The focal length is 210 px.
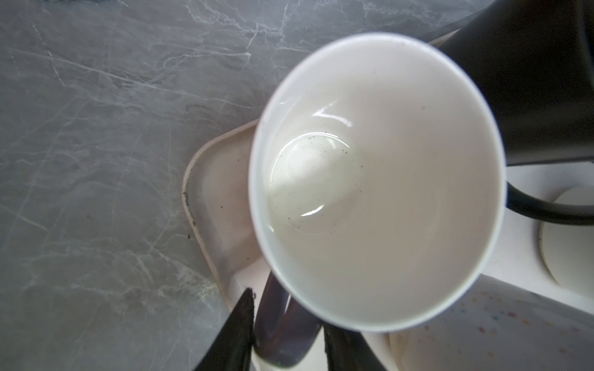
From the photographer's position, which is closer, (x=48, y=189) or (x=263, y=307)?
(x=263, y=307)

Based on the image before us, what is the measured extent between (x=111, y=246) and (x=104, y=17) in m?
0.143

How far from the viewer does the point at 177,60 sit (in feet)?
0.471

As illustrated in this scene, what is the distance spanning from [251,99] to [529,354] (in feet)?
0.597

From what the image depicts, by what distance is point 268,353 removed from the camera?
75 millimetres

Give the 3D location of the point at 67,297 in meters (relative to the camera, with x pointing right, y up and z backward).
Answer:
(-0.141, -0.069, -0.131)

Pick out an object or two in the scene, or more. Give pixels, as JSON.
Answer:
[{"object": "lavender cup", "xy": [376, 180]}]

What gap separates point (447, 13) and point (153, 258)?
28.5 centimetres

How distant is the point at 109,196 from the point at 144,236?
3.3 centimetres

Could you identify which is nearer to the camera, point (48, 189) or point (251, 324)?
point (251, 324)

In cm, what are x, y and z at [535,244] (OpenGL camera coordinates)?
(20.3, -4.8, -17.2)

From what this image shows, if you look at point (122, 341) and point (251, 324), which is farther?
point (122, 341)

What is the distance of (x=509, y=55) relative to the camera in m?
0.082

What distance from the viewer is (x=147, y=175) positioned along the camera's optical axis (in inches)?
5.48

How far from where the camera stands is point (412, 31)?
0.547 feet

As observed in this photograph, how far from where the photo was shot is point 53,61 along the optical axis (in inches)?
5.29

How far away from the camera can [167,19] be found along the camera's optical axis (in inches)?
5.66

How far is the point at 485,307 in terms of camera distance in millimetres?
102
